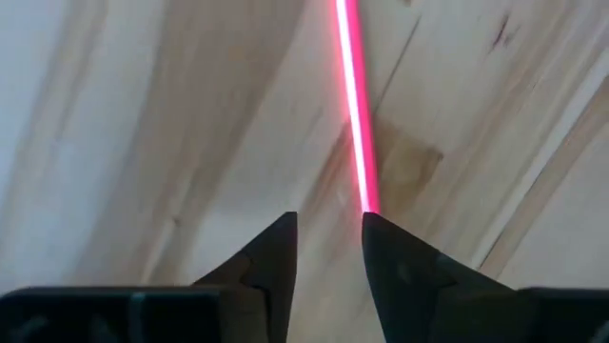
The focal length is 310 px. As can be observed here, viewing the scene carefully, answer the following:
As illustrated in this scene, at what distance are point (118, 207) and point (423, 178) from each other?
0.398ft

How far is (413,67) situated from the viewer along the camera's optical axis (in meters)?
0.116

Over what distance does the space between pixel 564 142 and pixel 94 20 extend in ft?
0.614

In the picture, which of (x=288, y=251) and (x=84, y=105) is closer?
(x=288, y=251)

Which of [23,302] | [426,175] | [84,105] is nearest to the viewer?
[23,302]

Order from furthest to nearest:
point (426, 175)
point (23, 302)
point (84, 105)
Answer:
point (426, 175) > point (84, 105) > point (23, 302)

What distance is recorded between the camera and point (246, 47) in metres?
0.108

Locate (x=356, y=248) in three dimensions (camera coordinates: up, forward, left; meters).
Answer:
(-0.032, 0.132, -0.021)

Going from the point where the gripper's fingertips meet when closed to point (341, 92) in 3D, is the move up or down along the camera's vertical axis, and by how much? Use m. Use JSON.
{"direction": "up", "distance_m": 0.049}

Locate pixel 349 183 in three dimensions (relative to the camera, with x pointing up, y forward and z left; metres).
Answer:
(-0.004, 0.125, -0.017)

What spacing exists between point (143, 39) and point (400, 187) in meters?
0.110

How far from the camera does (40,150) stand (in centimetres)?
10.8

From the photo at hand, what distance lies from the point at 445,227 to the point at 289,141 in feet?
0.256

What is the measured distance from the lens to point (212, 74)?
0.109 meters

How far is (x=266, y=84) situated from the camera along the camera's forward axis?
11.2 cm

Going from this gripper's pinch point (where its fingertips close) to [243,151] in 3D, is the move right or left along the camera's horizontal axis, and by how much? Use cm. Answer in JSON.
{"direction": "left", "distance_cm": 3.4}

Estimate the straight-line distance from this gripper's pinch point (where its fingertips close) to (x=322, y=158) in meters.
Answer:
0.028

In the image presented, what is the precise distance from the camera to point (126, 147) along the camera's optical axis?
0.365 feet

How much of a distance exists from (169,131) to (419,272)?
0.310 ft

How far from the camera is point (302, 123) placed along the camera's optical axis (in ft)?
0.382

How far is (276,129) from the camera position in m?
0.116

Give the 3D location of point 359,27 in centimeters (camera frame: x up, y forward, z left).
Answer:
(5.3, 11.0, -1.9)

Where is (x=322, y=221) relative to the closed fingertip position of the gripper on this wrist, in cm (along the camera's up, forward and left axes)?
(0.0, 1.8, 0.4)

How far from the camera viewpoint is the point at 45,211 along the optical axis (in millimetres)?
113

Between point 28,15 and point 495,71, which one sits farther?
point 495,71

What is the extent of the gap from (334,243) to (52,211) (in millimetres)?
109

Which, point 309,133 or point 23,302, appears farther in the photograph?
point 309,133
